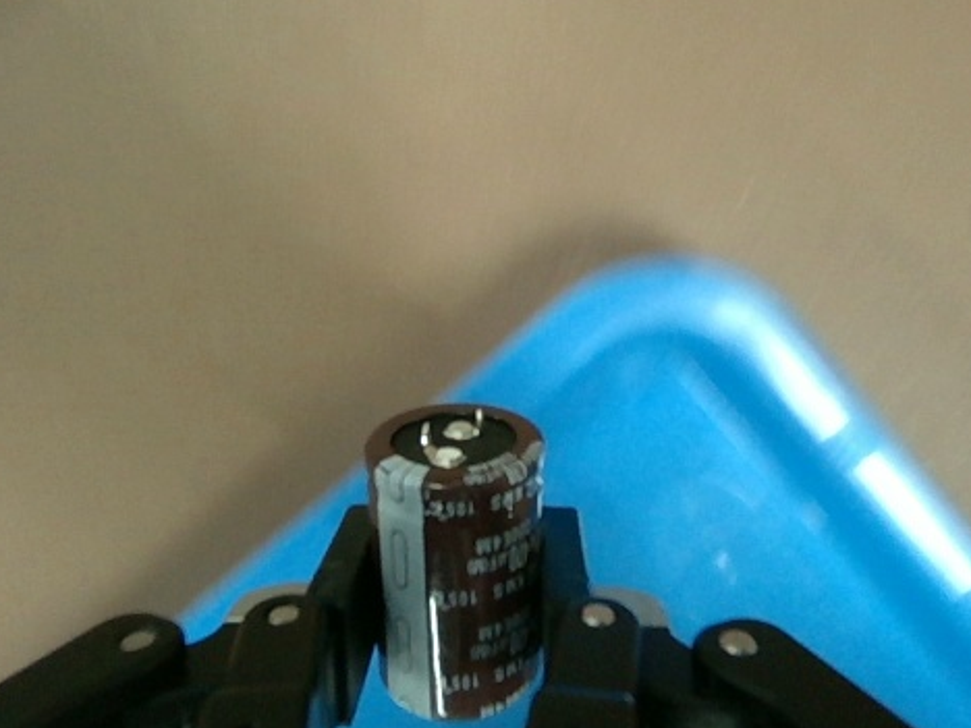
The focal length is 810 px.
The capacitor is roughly 1.0 inches across.
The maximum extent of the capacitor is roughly 2.0 inches.
